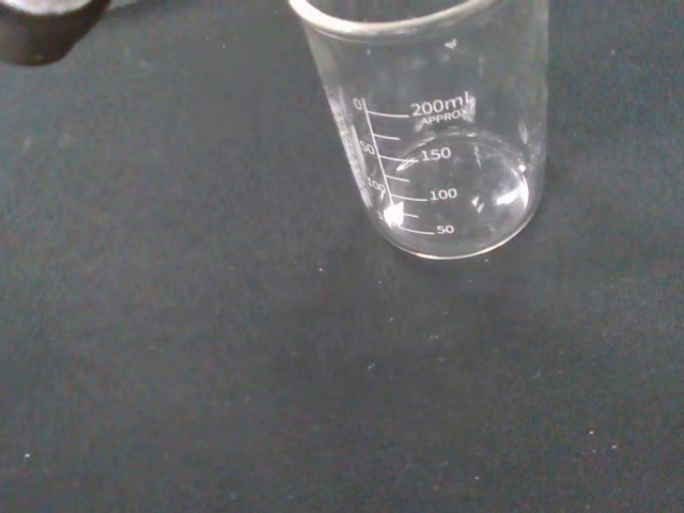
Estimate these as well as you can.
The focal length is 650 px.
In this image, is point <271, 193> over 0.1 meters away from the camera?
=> Yes
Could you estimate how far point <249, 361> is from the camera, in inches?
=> That's 9 inches.
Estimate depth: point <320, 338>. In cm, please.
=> About 22 centimeters.
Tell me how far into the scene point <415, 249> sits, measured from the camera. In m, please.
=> Roughly 0.23 meters.
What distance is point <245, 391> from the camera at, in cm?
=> The depth is 22 centimeters.
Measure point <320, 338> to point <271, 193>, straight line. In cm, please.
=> I get 7 centimeters.
